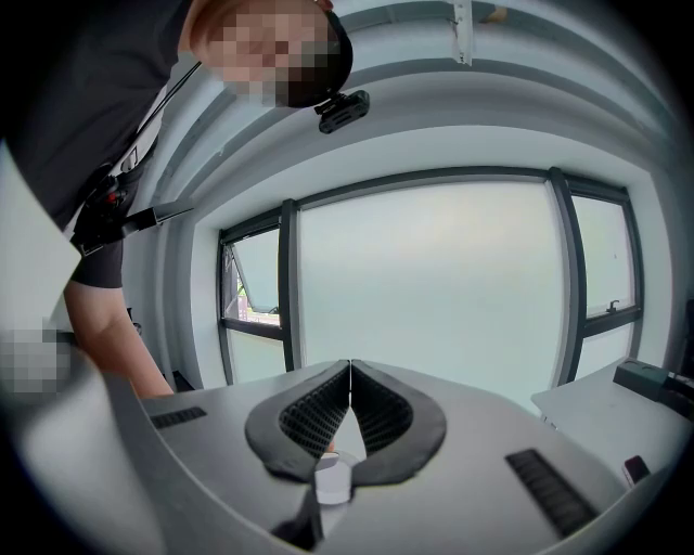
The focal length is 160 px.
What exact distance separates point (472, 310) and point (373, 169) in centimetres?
84.5

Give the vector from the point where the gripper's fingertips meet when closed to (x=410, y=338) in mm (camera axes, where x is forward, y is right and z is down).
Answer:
(681, 314, 264)

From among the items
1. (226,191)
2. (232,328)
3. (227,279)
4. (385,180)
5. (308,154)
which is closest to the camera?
(308,154)

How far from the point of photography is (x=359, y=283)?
0.889 meters

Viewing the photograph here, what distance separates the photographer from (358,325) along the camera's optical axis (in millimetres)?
887

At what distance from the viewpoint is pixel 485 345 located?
0.654 metres

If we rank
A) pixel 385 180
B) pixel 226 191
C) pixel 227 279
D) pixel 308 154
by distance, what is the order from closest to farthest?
pixel 308 154, pixel 385 180, pixel 226 191, pixel 227 279

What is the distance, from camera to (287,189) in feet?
2.792

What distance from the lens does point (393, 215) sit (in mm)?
834

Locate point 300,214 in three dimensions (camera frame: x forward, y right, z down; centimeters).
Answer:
(103.4, -32.9, -42.0)

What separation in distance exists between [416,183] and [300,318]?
40.41 inches

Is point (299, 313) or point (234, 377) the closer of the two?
point (299, 313)

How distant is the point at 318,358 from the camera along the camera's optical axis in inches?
38.25

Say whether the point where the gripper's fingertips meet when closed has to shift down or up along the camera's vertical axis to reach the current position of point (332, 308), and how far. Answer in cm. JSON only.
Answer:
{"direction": "down", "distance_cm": 13.0}

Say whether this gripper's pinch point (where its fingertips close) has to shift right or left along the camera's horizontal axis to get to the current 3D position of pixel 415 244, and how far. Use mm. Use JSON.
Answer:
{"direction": "right", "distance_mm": 338}

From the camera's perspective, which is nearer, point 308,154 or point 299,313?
point 308,154

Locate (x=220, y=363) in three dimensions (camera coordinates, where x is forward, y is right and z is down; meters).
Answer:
(1.213, -1.225, 0.821)

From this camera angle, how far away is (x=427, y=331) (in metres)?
0.760

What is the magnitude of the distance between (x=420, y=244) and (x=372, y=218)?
293mm

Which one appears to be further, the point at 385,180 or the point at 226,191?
the point at 226,191

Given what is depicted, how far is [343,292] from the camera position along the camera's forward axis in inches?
36.30

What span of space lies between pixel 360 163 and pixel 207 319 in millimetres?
1649

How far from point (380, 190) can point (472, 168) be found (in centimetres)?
50.1

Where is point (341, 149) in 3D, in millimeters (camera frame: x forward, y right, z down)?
(583, -39, -531)

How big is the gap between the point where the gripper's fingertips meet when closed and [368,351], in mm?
845

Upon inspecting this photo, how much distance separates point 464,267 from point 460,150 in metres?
0.542

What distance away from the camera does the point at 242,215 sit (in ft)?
3.565
